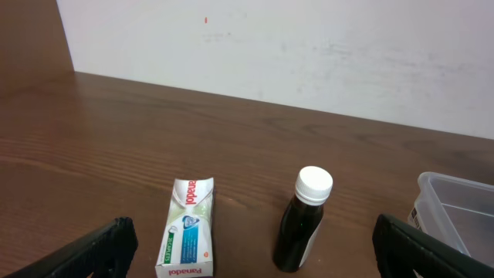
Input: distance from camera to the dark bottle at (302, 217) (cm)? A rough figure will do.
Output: ~22 cm.
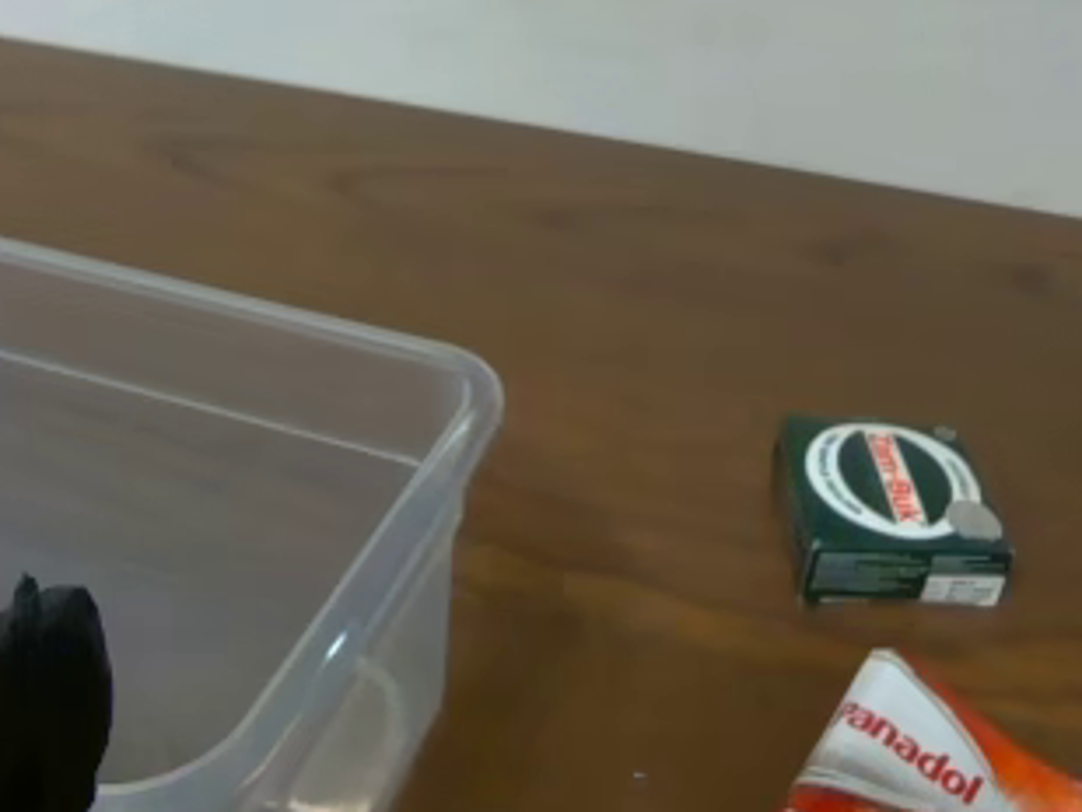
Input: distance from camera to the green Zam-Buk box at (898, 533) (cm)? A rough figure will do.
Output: ~34 cm.
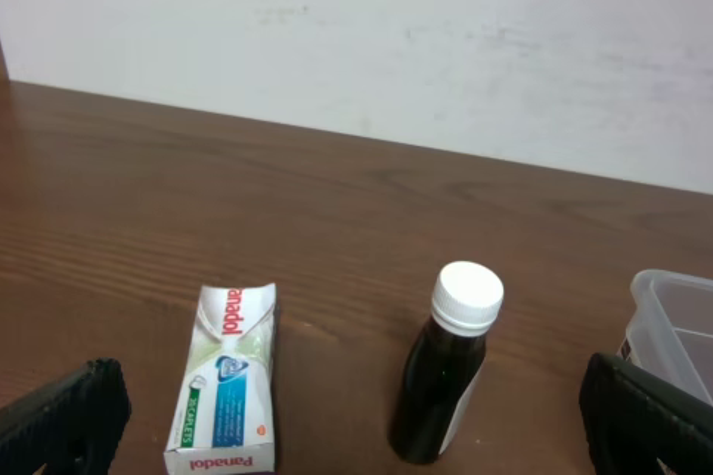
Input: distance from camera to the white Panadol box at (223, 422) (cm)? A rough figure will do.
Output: ~23 cm.
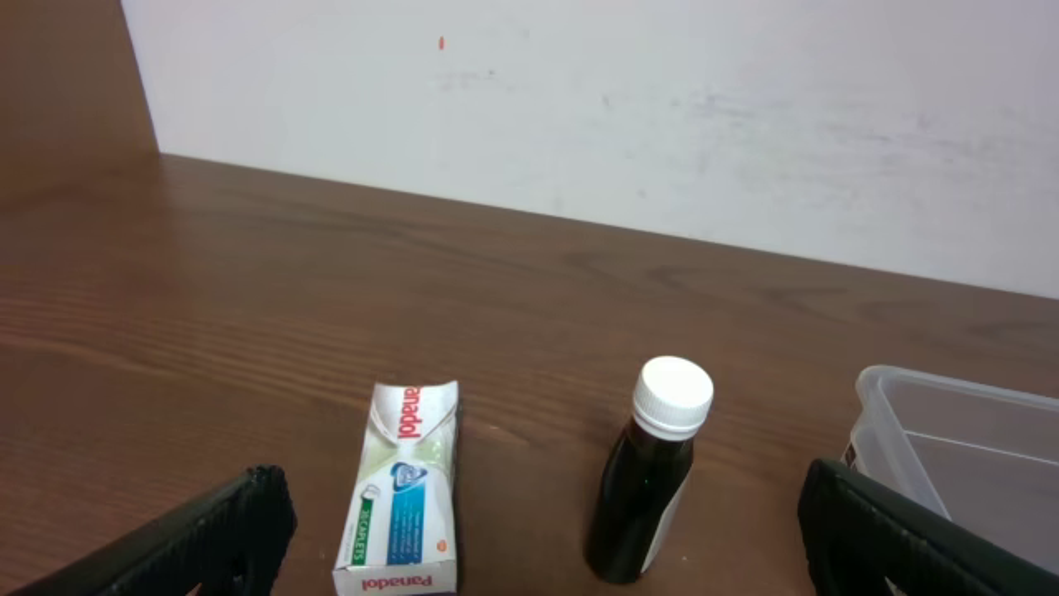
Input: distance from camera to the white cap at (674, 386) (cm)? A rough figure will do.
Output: ~21 cm.
